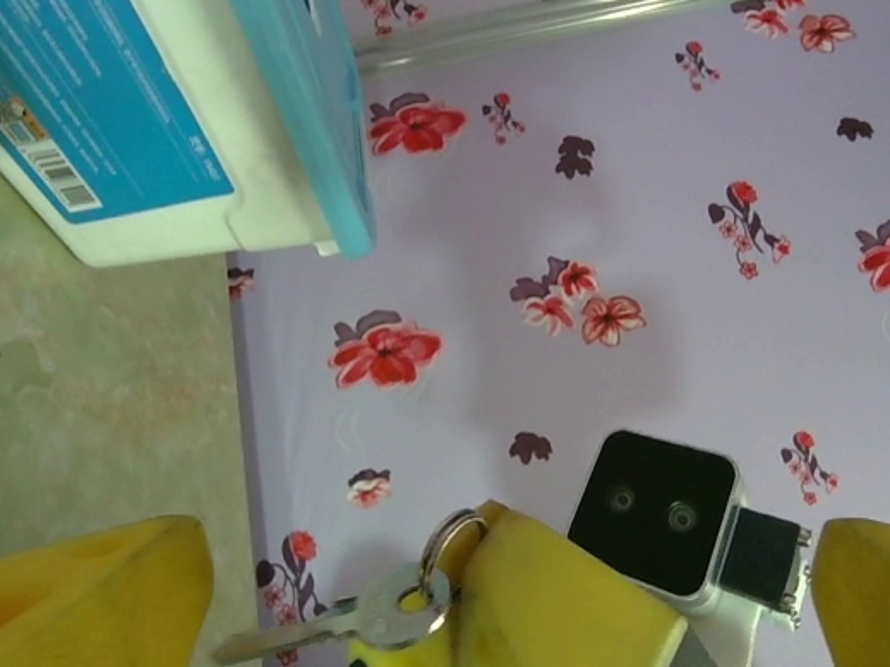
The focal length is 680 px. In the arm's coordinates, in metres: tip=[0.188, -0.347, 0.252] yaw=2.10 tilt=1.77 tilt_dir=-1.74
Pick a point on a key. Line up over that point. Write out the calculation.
Key: at (396, 616)
Going straight down, the gripper lands: left of the image
Gap right in the image ≈ 0.010 m
Gap up in the image ≈ 0.013 m
Image right, in the arm's axes = (cos(yaw), sin(yaw)) = (cos(2.10), sin(2.10)) = (-0.505, 0.863)
Image up, in the arm's axes = (-sin(yaw), cos(yaw)) = (-0.863, -0.505)
Move = gap right * image right + gap up * image up = 0.010 * (-0.505, 0.863) + 0.013 * (-0.863, -0.505) = (-0.016, 0.002) m
Goal = tip + move = (0.188, -0.347) + (-0.016, 0.002) = (0.172, -0.345) m
Distance to move = sqrt((-0.016)^2 + 0.002^2) = 0.016 m
Lined up already (within 0.02 m)? 0.016 < 0.02, so yes
